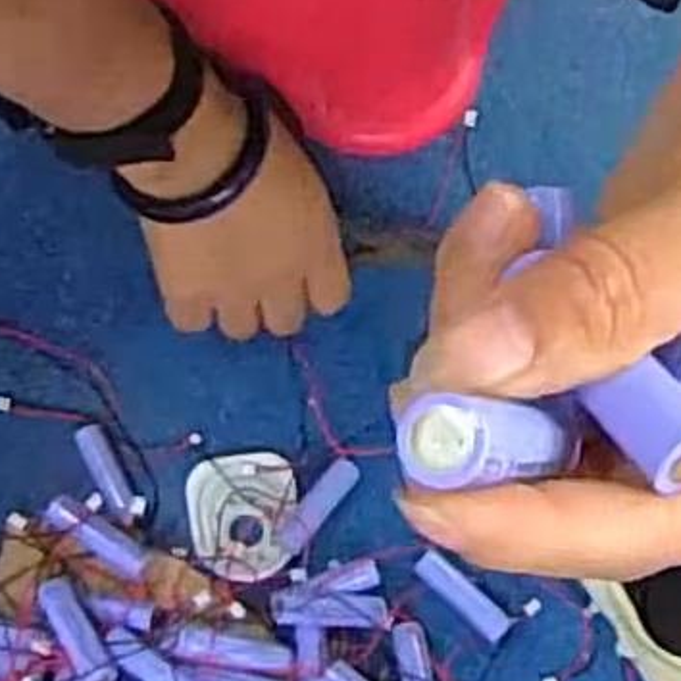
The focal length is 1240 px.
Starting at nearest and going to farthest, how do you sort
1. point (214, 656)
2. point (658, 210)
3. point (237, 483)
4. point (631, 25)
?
point (658, 210) < point (214, 656) < point (237, 483) < point (631, 25)

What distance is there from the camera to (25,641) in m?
0.503

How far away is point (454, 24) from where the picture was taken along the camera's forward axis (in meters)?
0.592

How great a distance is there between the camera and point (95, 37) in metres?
0.403

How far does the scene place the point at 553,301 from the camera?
194 mm

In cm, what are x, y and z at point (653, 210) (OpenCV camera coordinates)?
(4.8, -2.0, 19.3)

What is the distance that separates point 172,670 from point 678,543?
13.42 inches

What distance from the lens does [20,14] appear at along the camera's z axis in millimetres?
359

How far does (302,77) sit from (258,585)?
23.0 centimetres

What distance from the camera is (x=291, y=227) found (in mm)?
529

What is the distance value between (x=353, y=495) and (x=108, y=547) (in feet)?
0.366

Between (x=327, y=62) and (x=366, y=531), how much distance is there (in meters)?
0.211

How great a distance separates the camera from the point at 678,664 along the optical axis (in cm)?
47.5

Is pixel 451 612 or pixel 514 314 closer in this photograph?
pixel 514 314

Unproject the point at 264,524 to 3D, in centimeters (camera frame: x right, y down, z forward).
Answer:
(-3.5, 8.4, 56.1)

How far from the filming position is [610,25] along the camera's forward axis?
0.644 meters

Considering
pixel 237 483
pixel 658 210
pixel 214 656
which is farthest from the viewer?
pixel 237 483

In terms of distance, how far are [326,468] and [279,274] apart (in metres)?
0.092

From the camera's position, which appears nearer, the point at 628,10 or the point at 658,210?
the point at 658,210

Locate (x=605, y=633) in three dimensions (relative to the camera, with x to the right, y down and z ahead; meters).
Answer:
(0.121, 0.134, 0.553)

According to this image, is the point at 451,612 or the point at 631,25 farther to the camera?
the point at 631,25

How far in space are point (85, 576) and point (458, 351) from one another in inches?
14.69

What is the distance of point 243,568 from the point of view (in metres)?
0.554
